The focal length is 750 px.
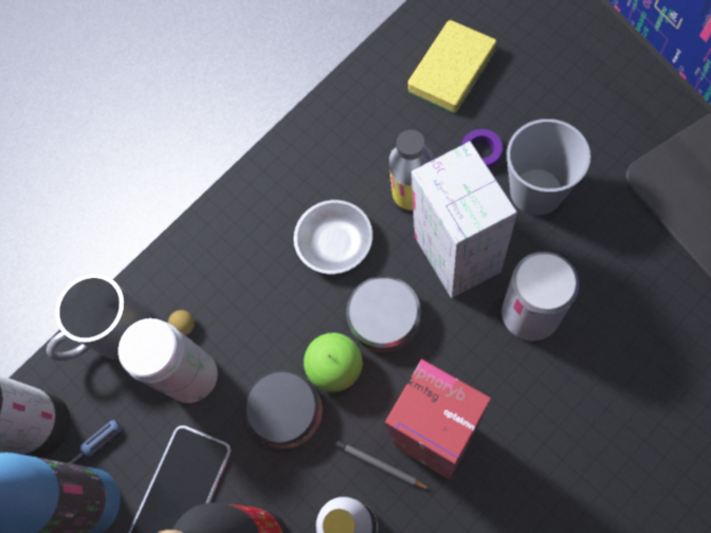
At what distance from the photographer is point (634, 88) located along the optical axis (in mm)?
956

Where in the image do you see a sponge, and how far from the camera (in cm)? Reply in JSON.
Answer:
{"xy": [452, 67], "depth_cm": 96.0}

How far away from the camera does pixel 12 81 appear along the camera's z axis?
1837mm

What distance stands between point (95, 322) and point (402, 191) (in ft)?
1.342

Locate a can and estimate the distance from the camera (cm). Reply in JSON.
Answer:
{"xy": [383, 314], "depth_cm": 85.1}

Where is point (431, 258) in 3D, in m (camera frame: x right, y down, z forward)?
(0.089, -0.009, 0.884)

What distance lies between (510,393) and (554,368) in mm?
58

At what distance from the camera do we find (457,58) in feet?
3.161

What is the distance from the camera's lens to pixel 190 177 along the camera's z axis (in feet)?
5.574

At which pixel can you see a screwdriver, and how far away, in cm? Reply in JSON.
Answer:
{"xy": [98, 440], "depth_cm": 85.2}

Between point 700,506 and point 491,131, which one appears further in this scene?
point 491,131

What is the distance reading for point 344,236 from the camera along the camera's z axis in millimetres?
922

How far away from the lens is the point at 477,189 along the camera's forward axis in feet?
2.411

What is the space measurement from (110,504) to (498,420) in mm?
440

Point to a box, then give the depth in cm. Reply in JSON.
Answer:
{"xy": [461, 218], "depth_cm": 72.6}

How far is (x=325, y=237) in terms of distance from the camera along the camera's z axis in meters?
0.924

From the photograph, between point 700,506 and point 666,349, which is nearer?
point 700,506

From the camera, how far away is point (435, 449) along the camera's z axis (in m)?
0.632

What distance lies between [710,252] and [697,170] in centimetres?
10.4

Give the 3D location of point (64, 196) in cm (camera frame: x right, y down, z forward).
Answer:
(-67.5, -16.3, 171.4)
